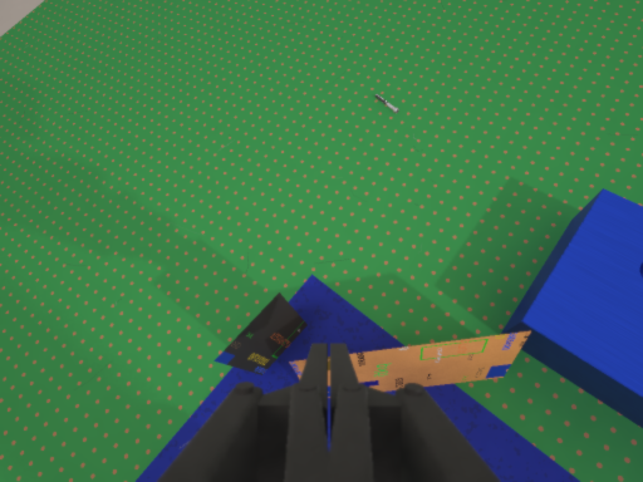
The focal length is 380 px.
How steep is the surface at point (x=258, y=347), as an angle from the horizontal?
90 degrees.
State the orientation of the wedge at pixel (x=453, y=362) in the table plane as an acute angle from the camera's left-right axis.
6 degrees.
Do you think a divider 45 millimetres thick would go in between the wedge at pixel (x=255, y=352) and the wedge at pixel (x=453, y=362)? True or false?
False.
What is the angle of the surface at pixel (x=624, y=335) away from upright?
90 degrees.
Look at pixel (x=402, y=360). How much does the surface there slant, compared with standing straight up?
14 degrees.
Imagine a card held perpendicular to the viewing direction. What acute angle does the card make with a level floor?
25 degrees.
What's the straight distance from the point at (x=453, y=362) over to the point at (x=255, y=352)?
106 millimetres.
